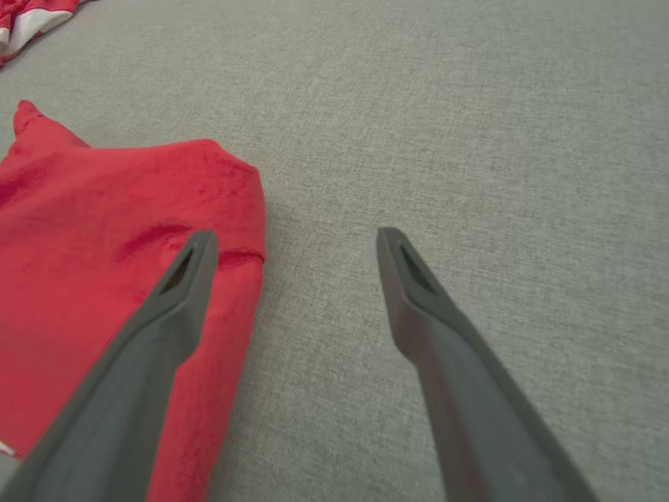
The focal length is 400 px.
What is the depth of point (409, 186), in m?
0.195
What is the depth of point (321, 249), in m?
0.187
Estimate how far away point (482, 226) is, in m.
0.175
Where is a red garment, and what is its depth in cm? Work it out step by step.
Location: (23, 247)
Endpoints: (3, 441), (102, 149)
Size in the image = √((102 - 3)² + (441 - 149)²) = 308 px
True size ≈ 12.7 cm
Depth = focal length · true size / size in the image = 400 · 12.7 / 308 = 16.5 cm
